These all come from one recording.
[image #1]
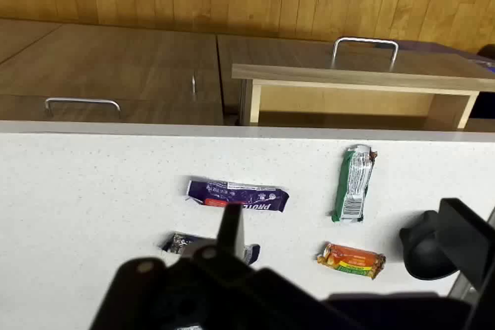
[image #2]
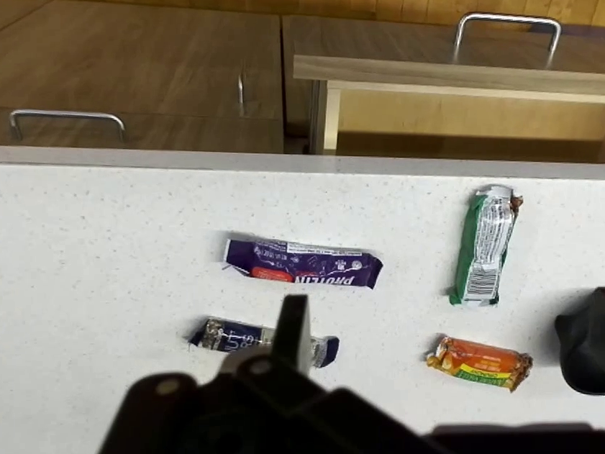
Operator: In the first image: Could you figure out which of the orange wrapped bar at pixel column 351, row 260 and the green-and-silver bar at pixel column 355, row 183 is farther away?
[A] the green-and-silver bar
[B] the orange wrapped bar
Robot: B
